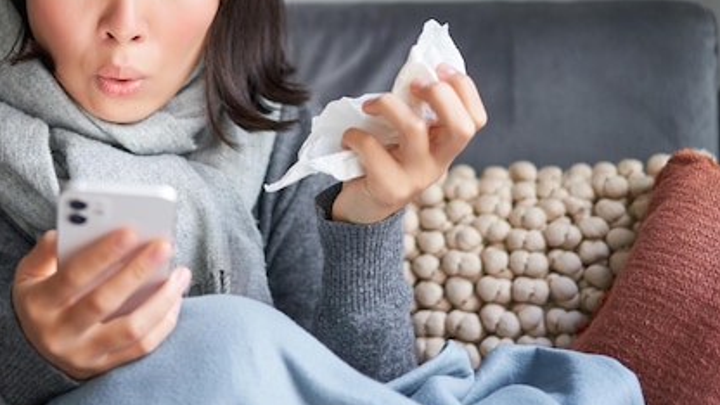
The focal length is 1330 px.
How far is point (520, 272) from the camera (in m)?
1.46
